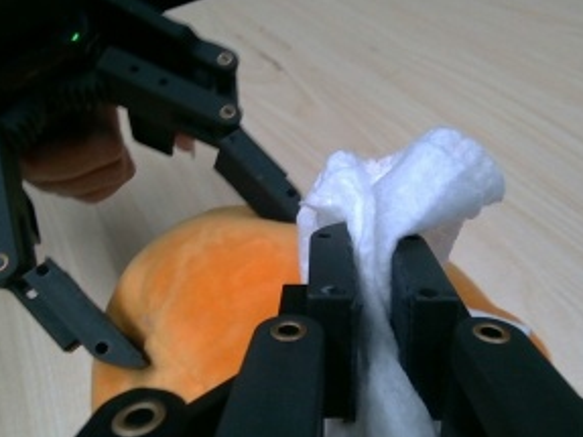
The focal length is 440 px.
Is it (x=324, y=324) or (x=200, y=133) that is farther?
(x=200, y=133)

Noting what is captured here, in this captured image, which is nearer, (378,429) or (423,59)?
(378,429)

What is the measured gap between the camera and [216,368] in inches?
3.79

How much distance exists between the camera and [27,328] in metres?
0.239

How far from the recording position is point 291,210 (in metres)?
0.148

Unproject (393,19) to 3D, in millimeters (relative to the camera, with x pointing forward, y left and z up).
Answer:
(424, -98, 192)

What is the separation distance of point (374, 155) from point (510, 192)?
0.288 feet

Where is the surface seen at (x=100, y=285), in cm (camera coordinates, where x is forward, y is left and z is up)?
(25.2, 10.6, -3.8)

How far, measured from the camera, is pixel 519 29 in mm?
380

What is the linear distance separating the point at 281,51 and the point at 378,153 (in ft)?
0.559

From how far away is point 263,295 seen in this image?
0.105 metres

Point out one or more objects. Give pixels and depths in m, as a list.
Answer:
- crumpled white wipe (403, 202): 0.100 m

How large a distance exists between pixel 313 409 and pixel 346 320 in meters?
0.022

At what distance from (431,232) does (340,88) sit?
269 mm

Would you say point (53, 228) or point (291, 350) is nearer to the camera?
point (291, 350)

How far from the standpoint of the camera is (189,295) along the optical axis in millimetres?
110

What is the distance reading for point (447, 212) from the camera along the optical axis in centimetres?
10.3

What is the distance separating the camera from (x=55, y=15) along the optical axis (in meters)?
0.149
